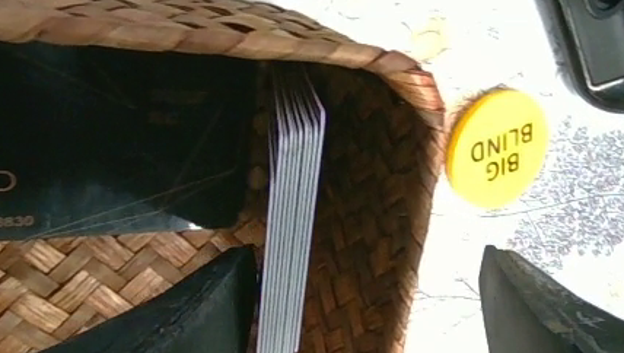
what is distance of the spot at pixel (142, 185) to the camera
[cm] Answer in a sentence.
Along the camera's viewing axis, the spot at pixel (142, 185) is 18.0 cm out.
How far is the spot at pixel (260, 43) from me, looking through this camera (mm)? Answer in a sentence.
From the lens, the spot at pixel (260, 43) is about 113 mm away.
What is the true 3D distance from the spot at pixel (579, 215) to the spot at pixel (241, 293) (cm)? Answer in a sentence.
A straight line from the spot at pixel (579, 215) to the spot at pixel (241, 293) would be 21.5 cm long.
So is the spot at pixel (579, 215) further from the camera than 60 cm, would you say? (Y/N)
N
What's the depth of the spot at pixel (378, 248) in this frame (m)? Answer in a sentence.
Measured from the camera, the spot at pixel (378, 248) is 0.162 m away.
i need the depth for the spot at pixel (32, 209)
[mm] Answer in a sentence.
The spot at pixel (32, 209) has a depth from the camera of 169 mm.
